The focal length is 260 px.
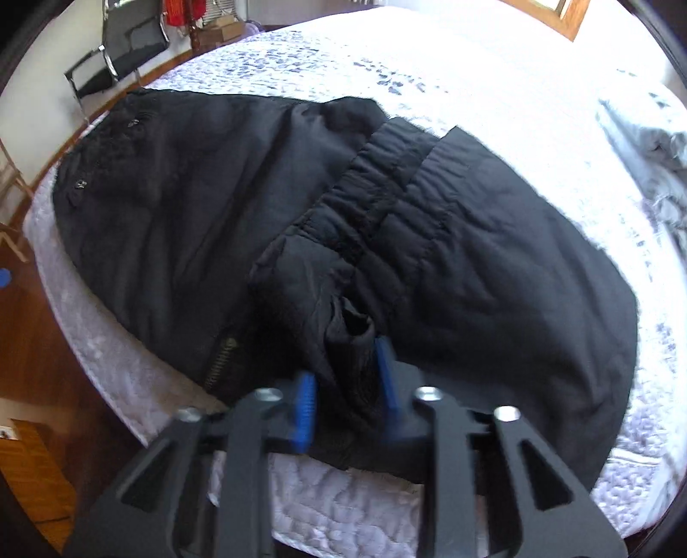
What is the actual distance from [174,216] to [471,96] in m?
0.535

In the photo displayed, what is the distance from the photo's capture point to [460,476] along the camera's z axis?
4.5 cm

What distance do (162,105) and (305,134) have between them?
0.210 metres

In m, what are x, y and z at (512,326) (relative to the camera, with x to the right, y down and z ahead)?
(0.091, 0.024, 0.122)

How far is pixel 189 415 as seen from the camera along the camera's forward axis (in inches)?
2.49

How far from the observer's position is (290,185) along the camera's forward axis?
170 millimetres

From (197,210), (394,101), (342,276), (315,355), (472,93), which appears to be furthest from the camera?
(472,93)

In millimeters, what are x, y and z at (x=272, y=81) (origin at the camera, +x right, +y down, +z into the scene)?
(-115, -313, 311)

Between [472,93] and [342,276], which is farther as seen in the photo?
[472,93]

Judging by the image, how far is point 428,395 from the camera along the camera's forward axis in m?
0.075

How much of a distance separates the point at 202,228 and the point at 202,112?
0.463ft

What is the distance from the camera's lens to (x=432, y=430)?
6.3 cm

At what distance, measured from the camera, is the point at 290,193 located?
0.168 metres

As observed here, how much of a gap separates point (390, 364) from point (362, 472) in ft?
0.357

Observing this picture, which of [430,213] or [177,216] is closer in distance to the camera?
[430,213]

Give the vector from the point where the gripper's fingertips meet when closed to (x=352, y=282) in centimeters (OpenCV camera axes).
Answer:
(0.2, -3.7, 0.8)

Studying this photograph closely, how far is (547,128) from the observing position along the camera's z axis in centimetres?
39.0

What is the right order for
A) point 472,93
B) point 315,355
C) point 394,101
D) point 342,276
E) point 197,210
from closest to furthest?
point 315,355 → point 342,276 → point 197,210 → point 394,101 → point 472,93

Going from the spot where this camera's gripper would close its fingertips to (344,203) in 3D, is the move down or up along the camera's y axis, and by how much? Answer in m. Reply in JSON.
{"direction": "up", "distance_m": 0.082}

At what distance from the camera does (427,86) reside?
1.180 feet

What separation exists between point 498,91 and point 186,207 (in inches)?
27.38

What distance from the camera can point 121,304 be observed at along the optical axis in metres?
0.146

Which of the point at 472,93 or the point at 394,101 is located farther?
the point at 472,93

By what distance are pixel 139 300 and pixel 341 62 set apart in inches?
19.60

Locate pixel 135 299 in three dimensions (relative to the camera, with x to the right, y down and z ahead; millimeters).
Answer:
(-154, 12, 148)

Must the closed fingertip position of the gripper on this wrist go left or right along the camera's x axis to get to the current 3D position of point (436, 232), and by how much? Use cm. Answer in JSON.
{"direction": "right", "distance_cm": 4.9}

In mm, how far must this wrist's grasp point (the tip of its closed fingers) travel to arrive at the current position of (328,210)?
81
